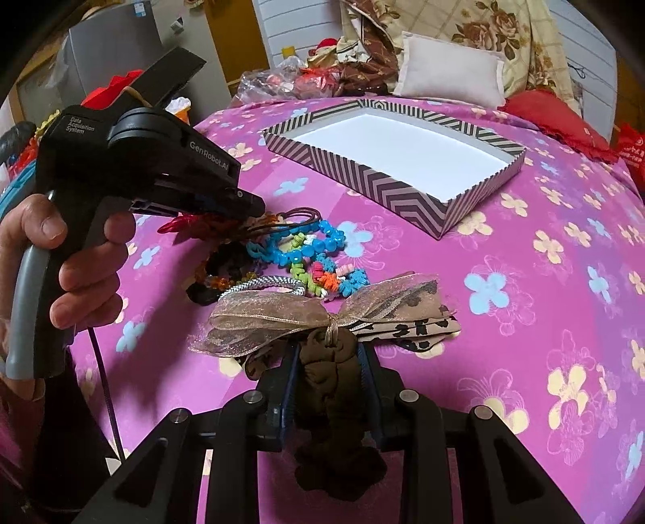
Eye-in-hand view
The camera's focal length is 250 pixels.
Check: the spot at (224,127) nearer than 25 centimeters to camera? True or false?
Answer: false
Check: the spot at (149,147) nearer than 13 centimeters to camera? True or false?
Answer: true
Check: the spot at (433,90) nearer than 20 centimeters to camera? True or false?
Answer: false
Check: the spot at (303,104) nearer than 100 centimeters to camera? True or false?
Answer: true
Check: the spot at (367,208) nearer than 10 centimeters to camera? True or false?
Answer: false
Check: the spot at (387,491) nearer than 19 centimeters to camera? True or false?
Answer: true
